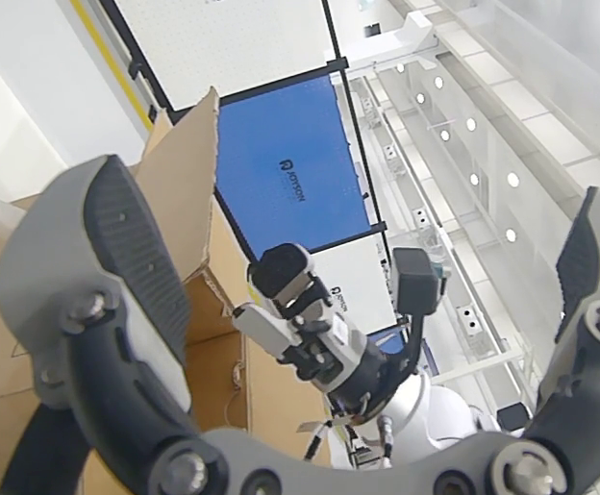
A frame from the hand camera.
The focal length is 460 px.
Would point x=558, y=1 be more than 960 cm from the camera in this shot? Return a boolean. false
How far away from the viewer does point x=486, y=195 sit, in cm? Roughly 720.9 cm.
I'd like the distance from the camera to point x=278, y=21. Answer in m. About 2.355 m.
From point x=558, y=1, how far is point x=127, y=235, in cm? About 667.6 cm, straight-line.
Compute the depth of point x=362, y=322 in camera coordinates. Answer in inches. 176.0 in.
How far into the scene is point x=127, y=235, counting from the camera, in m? It's roughly 0.104 m from the lens.
